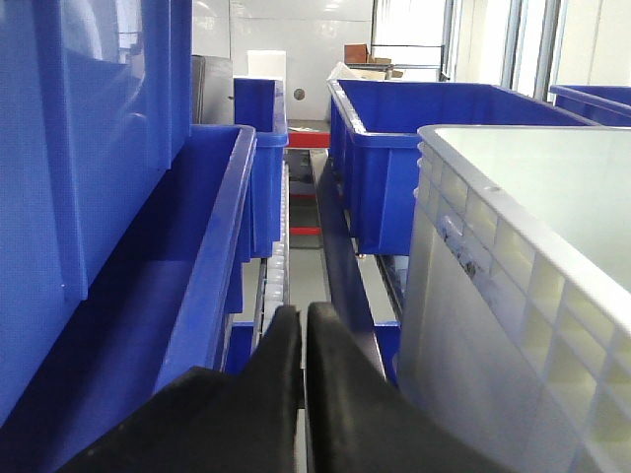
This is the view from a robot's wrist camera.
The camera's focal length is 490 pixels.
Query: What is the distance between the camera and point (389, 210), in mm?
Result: Somewhere near 612 millimetres.
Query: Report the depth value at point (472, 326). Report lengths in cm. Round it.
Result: It's roughly 28 centimetres from the lens.
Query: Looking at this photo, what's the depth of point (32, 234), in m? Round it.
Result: Somewhere near 0.19 metres.
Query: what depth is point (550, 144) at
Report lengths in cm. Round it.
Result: Depth: 40 centimetres.
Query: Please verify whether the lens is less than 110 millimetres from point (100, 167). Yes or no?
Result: no
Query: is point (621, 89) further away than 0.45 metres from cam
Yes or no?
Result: yes
